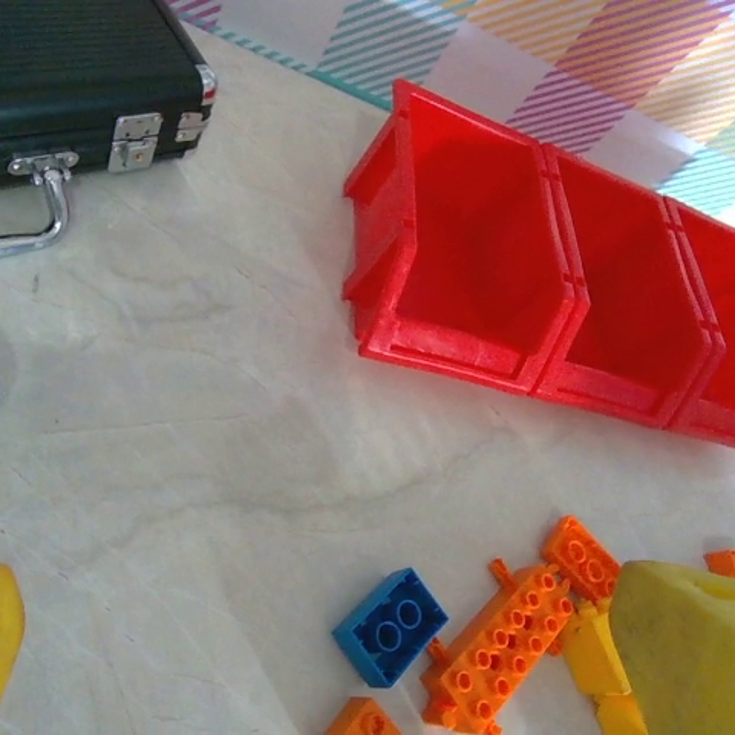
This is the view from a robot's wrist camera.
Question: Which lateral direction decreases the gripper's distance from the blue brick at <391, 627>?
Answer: right

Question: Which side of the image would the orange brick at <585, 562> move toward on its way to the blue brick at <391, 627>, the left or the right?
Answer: left

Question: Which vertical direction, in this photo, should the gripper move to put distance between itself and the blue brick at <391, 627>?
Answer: up

